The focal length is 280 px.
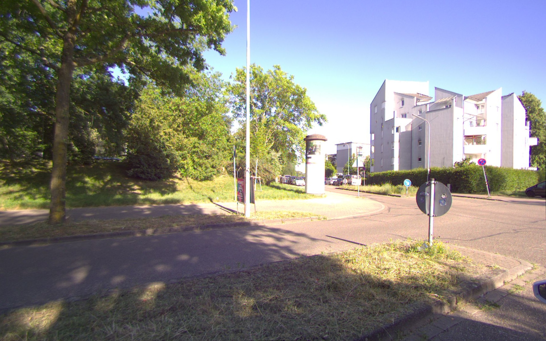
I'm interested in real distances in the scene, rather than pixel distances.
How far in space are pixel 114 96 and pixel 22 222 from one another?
10.1m

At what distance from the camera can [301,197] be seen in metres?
17.0

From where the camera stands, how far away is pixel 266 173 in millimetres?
25157

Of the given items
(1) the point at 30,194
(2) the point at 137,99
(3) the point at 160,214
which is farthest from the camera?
(2) the point at 137,99

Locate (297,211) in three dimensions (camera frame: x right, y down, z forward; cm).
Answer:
(85, 144, 1078)

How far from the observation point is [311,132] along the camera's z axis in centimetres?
1926

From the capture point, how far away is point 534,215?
36.8 ft

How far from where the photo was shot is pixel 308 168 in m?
19.2

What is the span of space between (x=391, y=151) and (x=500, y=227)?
151 feet

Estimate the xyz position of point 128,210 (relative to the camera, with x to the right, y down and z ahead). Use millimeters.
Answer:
(-5453, 1377, 10400)

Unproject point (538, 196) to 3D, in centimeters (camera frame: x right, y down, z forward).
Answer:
(2032, 175, 2164)

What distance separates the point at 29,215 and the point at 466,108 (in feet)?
178

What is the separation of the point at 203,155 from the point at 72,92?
503 inches

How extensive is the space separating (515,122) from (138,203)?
6423 centimetres

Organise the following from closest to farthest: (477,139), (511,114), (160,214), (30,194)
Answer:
(160,214)
(30,194)
(477,139)
(511,114)

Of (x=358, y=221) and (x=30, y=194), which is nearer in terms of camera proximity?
(x=358, y=221)

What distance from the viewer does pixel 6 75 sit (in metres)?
9.36

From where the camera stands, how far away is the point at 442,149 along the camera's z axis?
144ft

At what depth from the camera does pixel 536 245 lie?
20.0 ft

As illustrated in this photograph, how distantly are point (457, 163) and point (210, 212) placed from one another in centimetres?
3425

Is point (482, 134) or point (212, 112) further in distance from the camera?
point (482, 134)

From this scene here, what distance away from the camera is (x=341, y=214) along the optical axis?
11.6 metres

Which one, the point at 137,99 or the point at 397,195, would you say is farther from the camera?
the point at 397,195
